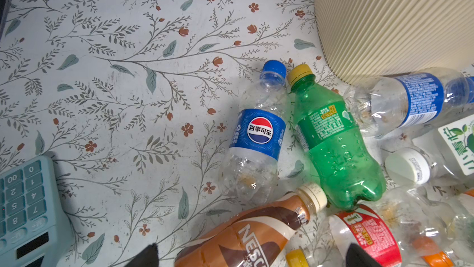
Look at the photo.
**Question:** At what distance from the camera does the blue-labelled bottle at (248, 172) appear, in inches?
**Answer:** about 7.0 in

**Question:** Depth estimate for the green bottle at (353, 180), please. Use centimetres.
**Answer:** about 18.3 cm

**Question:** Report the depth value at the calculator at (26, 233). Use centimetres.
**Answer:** about 20.2 cm

